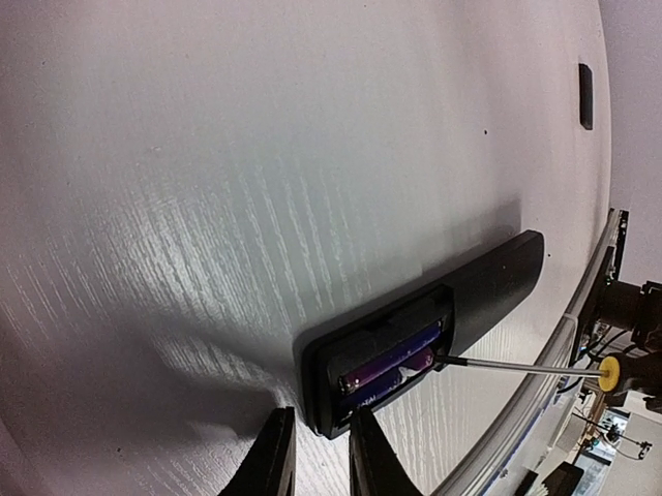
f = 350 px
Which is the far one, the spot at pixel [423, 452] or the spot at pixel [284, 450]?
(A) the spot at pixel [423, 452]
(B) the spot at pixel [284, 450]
A
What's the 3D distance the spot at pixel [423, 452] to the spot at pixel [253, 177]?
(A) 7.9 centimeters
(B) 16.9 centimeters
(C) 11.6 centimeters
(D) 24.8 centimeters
B
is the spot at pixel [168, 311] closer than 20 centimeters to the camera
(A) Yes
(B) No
A
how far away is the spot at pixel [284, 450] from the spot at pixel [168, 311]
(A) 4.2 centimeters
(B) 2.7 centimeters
A
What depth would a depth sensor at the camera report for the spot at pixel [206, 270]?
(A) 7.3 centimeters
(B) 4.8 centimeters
A
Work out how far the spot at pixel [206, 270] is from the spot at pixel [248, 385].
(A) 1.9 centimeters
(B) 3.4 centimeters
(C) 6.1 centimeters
B
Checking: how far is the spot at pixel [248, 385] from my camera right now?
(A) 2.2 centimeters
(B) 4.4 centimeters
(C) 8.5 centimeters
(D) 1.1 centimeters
C
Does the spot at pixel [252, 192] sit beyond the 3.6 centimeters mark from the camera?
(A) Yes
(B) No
A
